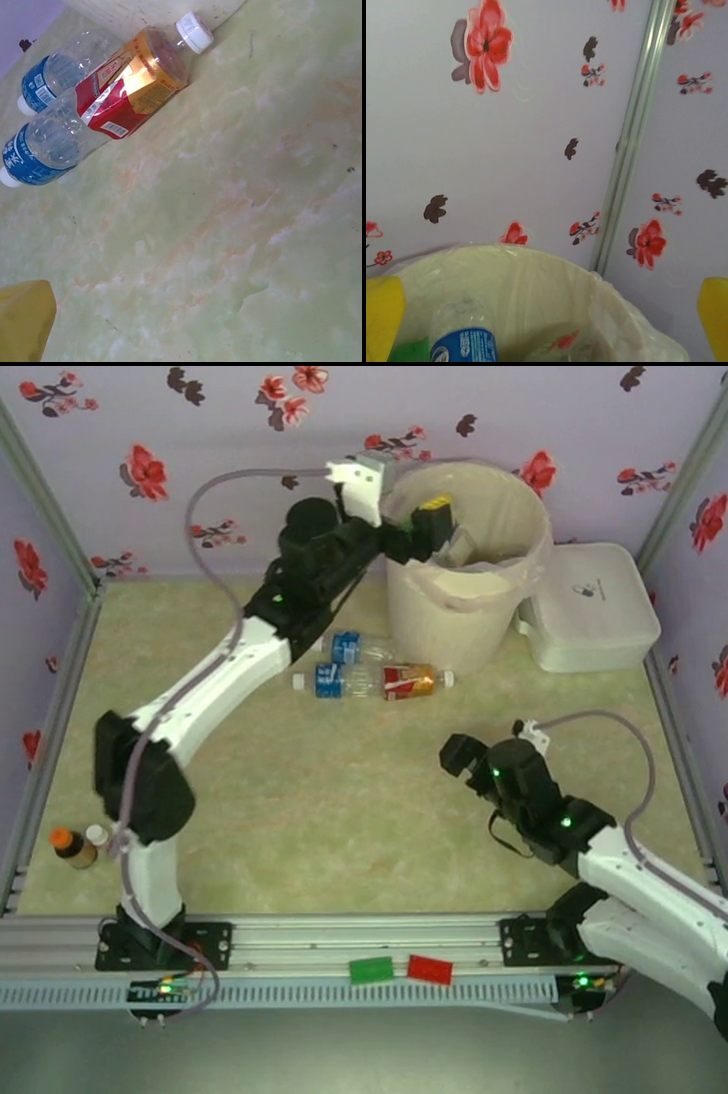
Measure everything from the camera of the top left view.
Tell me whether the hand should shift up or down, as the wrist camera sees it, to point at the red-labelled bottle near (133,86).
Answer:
up
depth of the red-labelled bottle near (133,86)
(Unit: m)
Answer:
0.256
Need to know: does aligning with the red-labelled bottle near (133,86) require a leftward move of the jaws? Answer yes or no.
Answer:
yes
